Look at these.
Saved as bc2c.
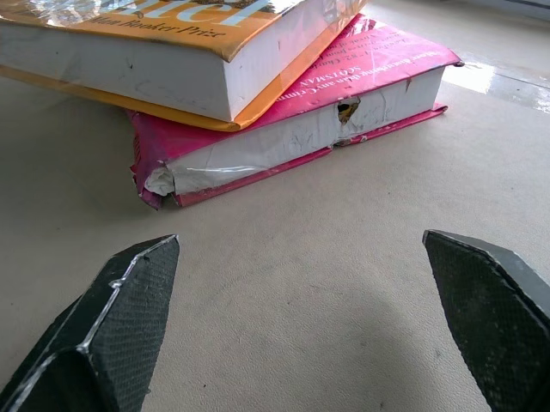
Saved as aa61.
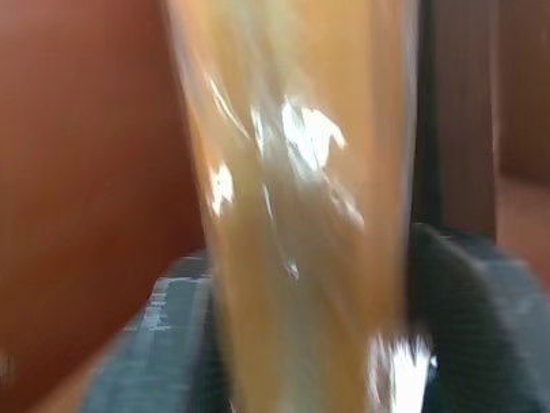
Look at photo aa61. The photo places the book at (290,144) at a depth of 62 mm.
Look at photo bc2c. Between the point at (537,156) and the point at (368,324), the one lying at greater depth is the point at (537,156).
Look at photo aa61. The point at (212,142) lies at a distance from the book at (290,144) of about 9 mm.
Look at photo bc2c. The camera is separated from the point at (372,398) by 85 mm.
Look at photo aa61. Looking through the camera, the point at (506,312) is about 64 mm away.
